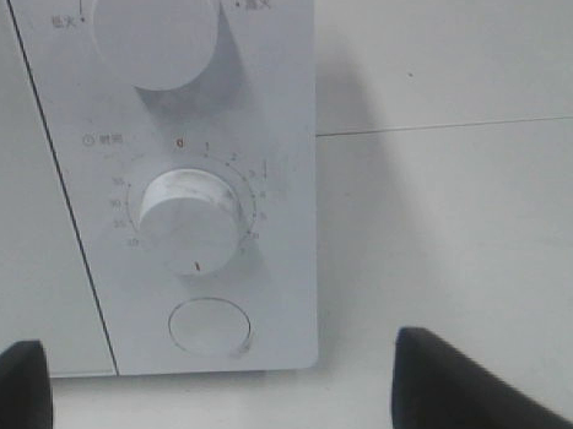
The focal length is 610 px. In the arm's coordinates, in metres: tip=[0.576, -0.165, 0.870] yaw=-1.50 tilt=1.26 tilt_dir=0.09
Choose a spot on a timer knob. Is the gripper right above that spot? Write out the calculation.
Timer knob: at (189, 217)
Going straight down, the gripper lands: below the picture
Gap right in the picture ≈ -0.007 m
Gap up in the picture ≈ 0.092 m
Picture right, in the arm's axes = (cos(yaw), sin(yaw)) = (cos(-1.50), sin(-1.50)) = (0.071, -0.997)
Picture up, in the arm's axes = (-sin(yaw), cos(yaw)) = (0.997, 0.071)
Move = gap right × picture right + gap up × picture up = -0.007 × (0.071, -0.997) + 0.092 × (0.997, 0.071) = (0.091, 0.014) m
Goal = tip + move = (0.576, -0.165) + (0.091, 0.014) = (0.667, -0.151) m
Distance to move = √(0.091² + 0.014²) = 0.092 m
Lined up (within 0.02 m)? 0.092 ≥ 0.02, so no
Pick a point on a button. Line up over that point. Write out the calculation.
Button: at (210, 325)
Going straight down, the gripper lands: below the picture
Gap right in the picture ≈ -0.002 m
Gap up in the picture ≈ 0.102 m
Picture right, in the arm's axes = (cos(yaw), sin(yaw)) = (cos(-1.50), sin(-1.50)) = (0.071, -0.997)
Picture up, in the arm's axes = (-sin(yaw), cos(yaw)) = (0.997, 0.071)
Move = gap right × picture right + gap up × picture up = -0.002 × (0.071, -0.997) + 0.102 × (0.997, 0.071) = (0.102, 0.009) m
Goal = tip + move = (0.576, -0.165) + (0.102, 0.009) = (0.678, -0.156) m
Distance to move = √(0.102² + 0.009²) = 0.102 m
Lined up to begin with (within 0.02 m)? 0.102 ≥ 0.02, so no
